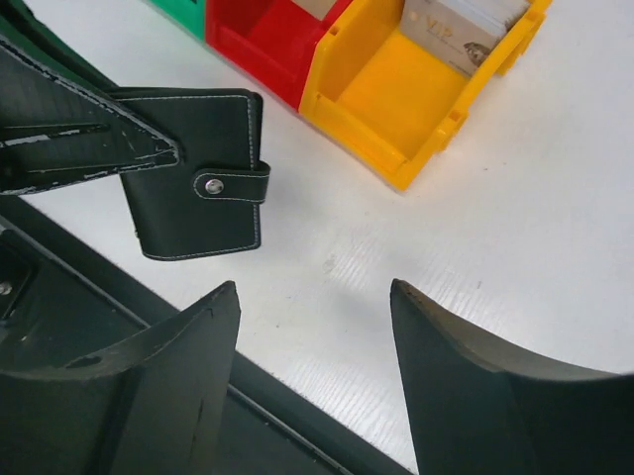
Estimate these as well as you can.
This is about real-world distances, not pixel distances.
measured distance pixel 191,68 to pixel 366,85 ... 18.4 cm
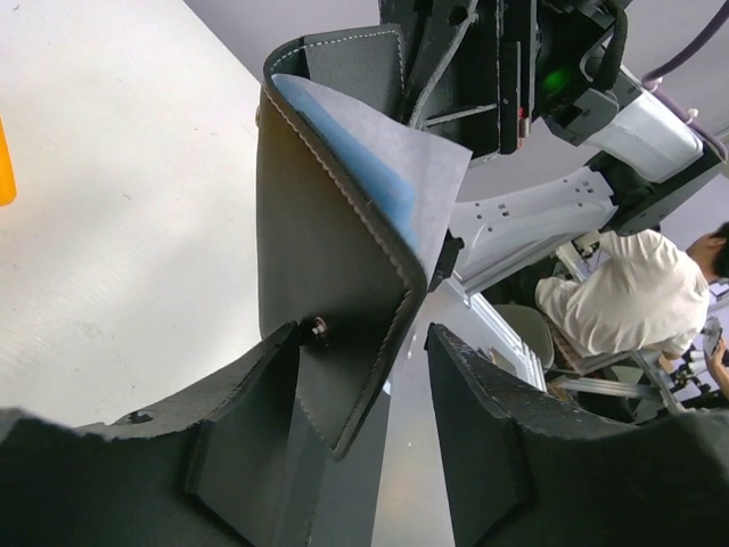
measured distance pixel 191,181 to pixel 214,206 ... 3.2 cm
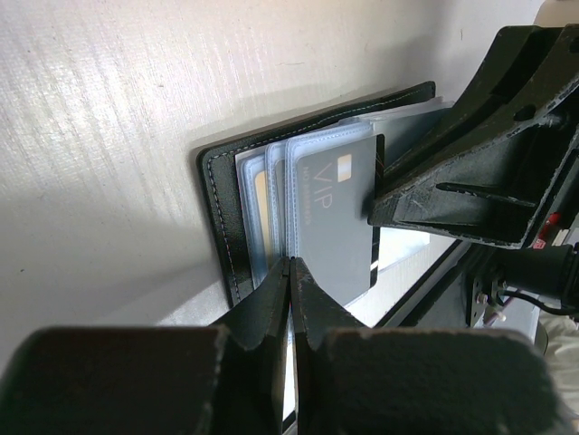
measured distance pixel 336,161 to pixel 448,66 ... 14.1 cm
